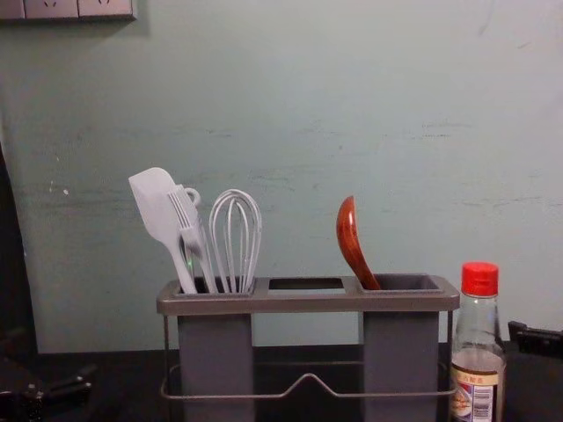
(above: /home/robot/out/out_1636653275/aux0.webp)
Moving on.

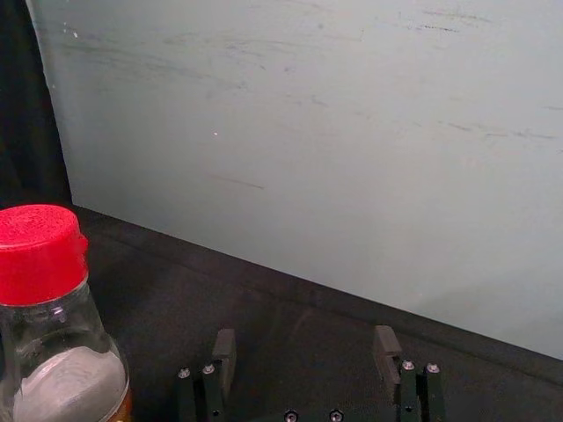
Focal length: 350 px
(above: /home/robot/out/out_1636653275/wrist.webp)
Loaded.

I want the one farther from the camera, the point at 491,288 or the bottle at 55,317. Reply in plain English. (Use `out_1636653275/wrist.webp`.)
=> The point at 491,288 is deeper.
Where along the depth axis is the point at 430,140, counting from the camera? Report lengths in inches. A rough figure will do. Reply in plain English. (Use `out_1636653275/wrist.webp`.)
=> Approximately 22 in.
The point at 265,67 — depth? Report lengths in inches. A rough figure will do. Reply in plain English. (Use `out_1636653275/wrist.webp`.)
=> Roughly 23 in from the viewpoint.
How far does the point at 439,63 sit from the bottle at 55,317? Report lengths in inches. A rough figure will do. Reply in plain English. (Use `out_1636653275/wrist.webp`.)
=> Straight line: 22 in.
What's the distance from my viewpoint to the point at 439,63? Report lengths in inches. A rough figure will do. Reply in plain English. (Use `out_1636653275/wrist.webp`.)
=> Its depth is about 20 in.
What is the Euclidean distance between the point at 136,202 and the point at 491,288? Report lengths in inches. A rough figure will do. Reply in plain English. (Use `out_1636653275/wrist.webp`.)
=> Approximately 30 in.
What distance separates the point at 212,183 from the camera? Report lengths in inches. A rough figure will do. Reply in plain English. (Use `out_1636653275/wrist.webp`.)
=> 29 in from the camera.
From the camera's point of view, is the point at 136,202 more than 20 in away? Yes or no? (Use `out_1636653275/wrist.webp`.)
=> Yes
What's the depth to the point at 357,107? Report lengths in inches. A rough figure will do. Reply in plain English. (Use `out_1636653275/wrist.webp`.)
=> About 23 in.
